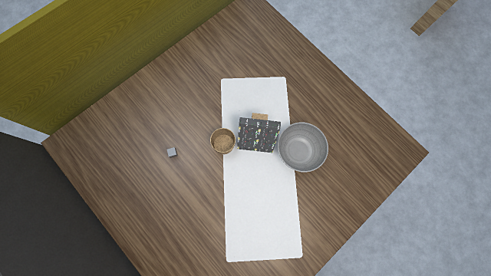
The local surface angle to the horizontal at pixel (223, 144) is 0°.
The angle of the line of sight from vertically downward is 14°.
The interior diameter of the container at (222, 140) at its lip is 2.7 inches.
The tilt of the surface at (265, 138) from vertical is 17°.
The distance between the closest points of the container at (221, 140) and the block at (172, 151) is 4.3 inches.
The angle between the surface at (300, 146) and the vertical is 90°.
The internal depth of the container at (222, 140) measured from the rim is 2.0 inches.
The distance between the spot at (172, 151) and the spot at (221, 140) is 5.9 inches.
